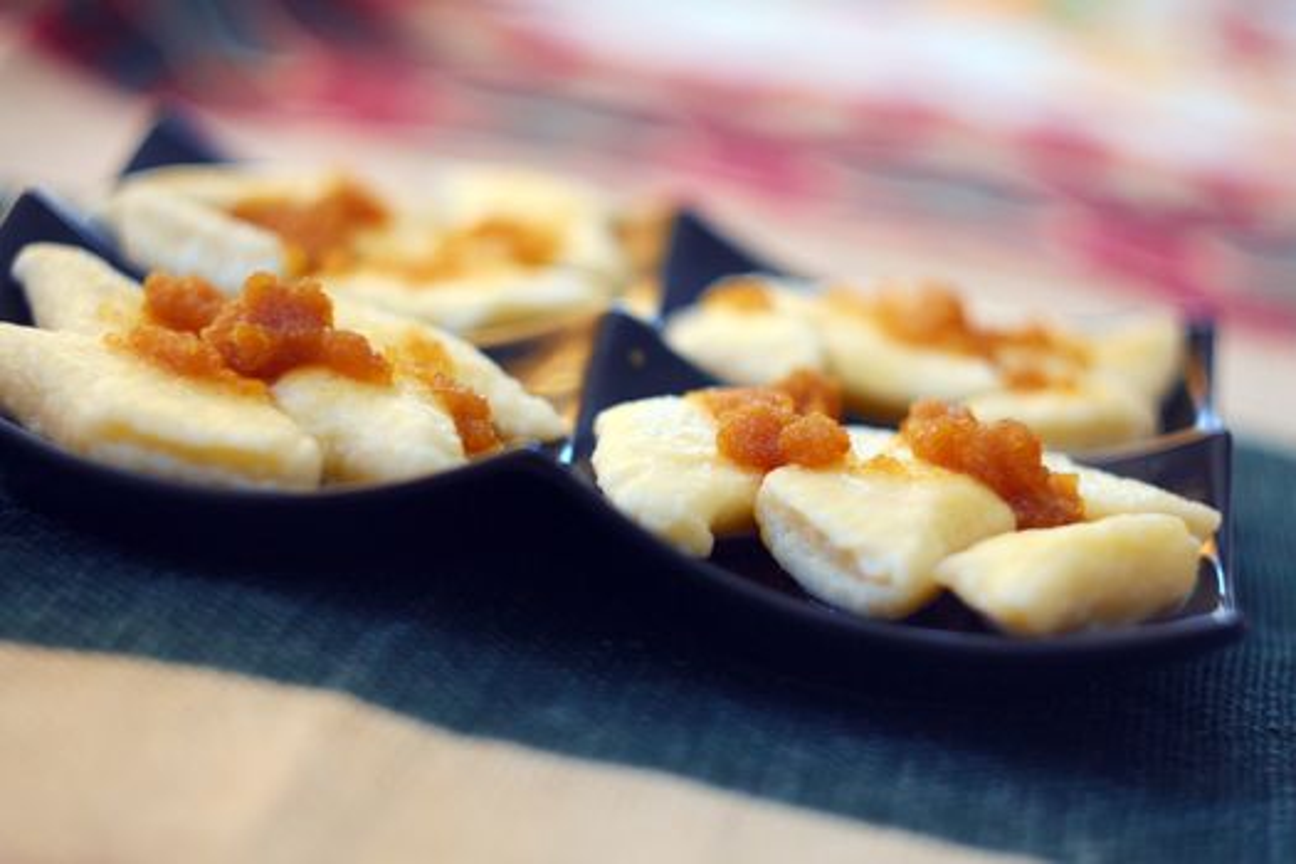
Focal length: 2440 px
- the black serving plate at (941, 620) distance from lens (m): 0.401
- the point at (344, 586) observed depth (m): 0.408
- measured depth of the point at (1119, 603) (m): 0.394
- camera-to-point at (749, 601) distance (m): 0.390
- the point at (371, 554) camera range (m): 0.410
